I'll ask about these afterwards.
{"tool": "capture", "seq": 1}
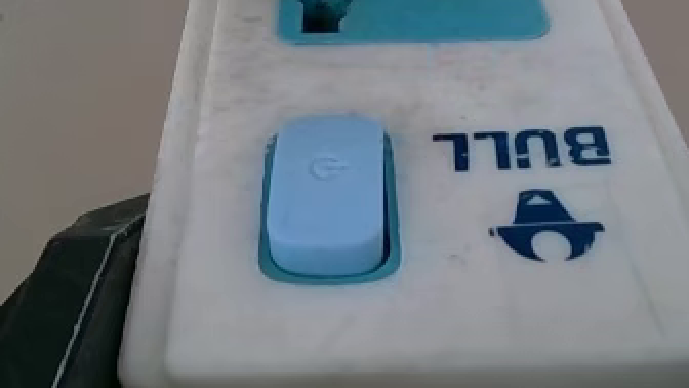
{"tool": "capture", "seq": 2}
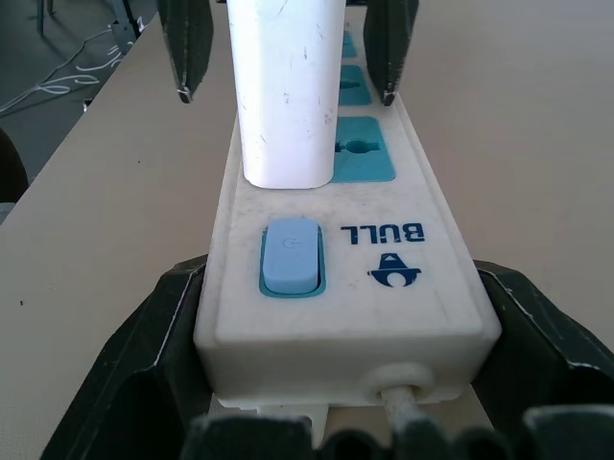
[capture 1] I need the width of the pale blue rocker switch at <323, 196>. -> The real-world width of the pale blue rocker switch at <323, 196> is close to 1.1 cm.
